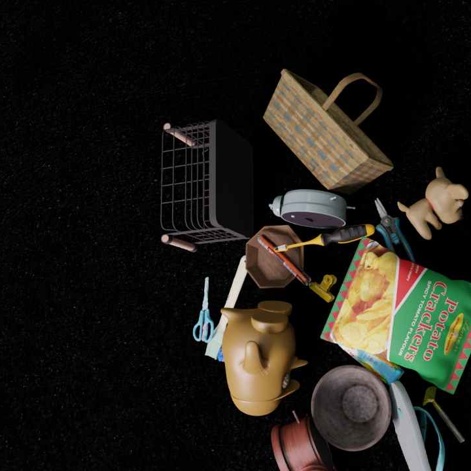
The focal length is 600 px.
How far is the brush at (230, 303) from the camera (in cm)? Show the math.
Edge pixels: (242, 256), (213, 359)
True span across the line of sight ≈ 21.6 cm
Span in the image = √((242 - 213)² + (359 - 256)²) = 107 px
Depth = focal length × true span / span in the image = 600 × 21.6 / 107 = 121.1 cm
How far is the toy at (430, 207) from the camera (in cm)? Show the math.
Edge pixels: (415, 229), (463, 185)
True span across the line of sight ≈ 11.6 cm
Span in the image = √((463 - 415)² + (229 - 185)²) = 65 px
Depth = focal length × true span / span in the image = 600 × 11.6 / 65 = 107.1 cm
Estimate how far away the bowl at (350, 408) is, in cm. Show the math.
Edge pixels: (350, 365), (350, 451)
True span across the line of sight ≈ 15.5 cm
Span in the image = 451 - 365 = 86 px
Depth = focal length × true span / span in the image = 600 × 15.5 / 86 = 108.1 cm
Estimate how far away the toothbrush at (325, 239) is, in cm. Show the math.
Edge pixels: (275, 249), (375, 228)
True span across the line of sight ≈ 19.5 cm
Span in the image = √((375 - 275)² + (249 - 228)²) = 102 px
Depth = focal length × true span / span in the image = 600 × 19.5 / 102 = 114.7 cm
